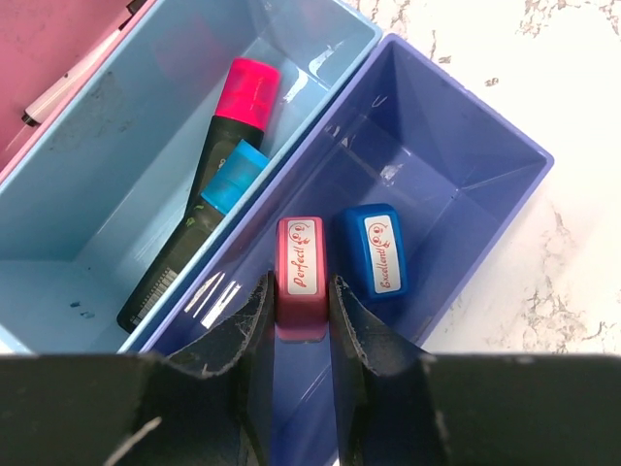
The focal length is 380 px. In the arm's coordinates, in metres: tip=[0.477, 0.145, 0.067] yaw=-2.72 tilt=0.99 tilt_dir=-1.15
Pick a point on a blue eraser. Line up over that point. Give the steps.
Blue eraser: at (367, 230)
Spot straight below the gripper: (303, 286)
Gap right in the picture ≈ 0.024 m
Gap up in the picture ≈ 0.021 m
Picture right, in the arm's axes = (cos(yaw), sin(yaw)) = (cos(-2.72), sin(-2.72)) = (-0.912, -0.409)
Picture up, in the arm's axes = (-sin(yaw), cos(yaw)) = (0.409, -0.912)
Move = gap right · picture right + gap up · picture up = 0.024 · (-0.912, -0.409) + 0.021 · (0.409, -0.912) = (-0.013, -0.029) m
New position = tip + move = (0.477, 0.145) + (-0.013, -0.029) = (0.464, 0.116) m
Distance to move = √((-0.013)² + (-0.029)²) = 0.032 m
Lined up before the move (within 0.02 m)? 0.032 ≥ 0.02, so no
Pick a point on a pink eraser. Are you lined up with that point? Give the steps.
Pink eraser: at (301, 238)
Spot straight below the gripper: (303, 286)
Gap right in the picture ≈ -0.001 m
Gap up in the picture ≈ 0.017 m
Picture right, in the arm's axes = (cos(yaw), sin(yaw)) = (cos(-2.72), sin(-2.72)) = (-0.912, -0.409)
Picture up, in the arm's axes = (-sin(yaw), cos(yaw)) = (0.409, -0.912)
Move = gap right · picture right + gap up · picture up = -0.001 · (-0.912, -0.409) + 0.017 · (0.409, -0.912) = (0.008, -0.015) m
New position = tip + move = (0.477, 0.145) + (0.008, -0.015) = (0.485, 0.130) m
Distance to move = √(0.008² + (-0.015)²) = 0.017 m
Lined up (within 0.02 m)? 0.017 < 0.02, so yes
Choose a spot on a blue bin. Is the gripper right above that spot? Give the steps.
Blue bin: at (93, 201)
Spot straight below the gripper: (303, 286)
Gap right in the picture ≈ -0.102 m
Gap up in the picture ≈ 0.041 m
Picture right, in the arm's axes = (cos(yaw), sin(yaw)) = (cos(-2.72), sin(-2.72)) = (-0.912, -0.409)
Picture up, in the arm's axes = (-sin(yaw), cos(yaw)) = (0.409, -0.912)
Move = gap right · picture right + gap up · picture up = -0.102 · (-0.912, -0.409) + 0.041 · (0.409, -0.912) = (0.110, 0.004) m
New position = tip + move = (0.477, 0.145) + (0.110, 0.004) = (0.587, 0.149) m
Distance to move = √(0.110² + 0.004²) = 0.110 m
Lined up (within 0.02 m)? 0.110 ≥ 0.02, so no
